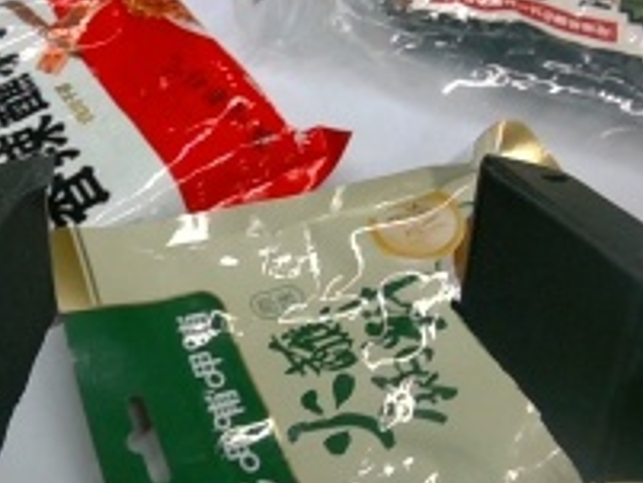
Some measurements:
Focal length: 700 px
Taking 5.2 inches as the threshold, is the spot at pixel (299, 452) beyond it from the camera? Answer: Yes
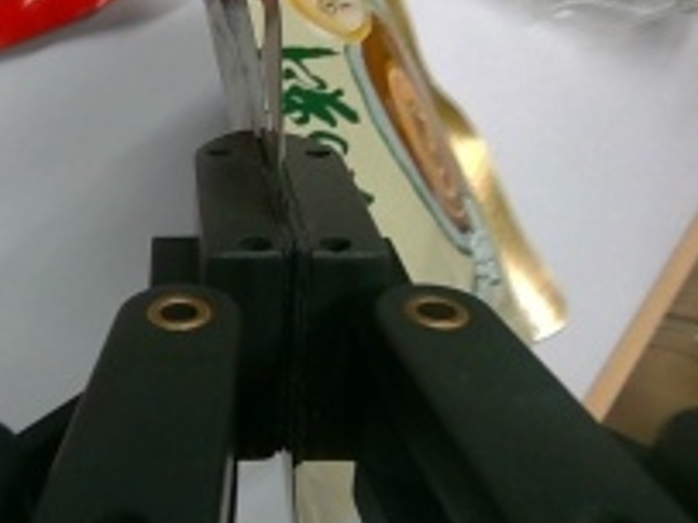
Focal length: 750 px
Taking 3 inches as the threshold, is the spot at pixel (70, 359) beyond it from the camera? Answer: Yes
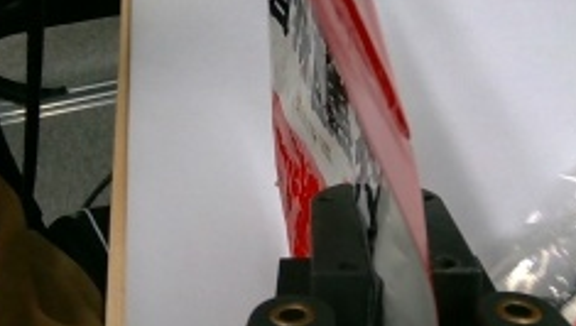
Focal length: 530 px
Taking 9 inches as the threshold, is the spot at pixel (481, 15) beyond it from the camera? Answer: Yes
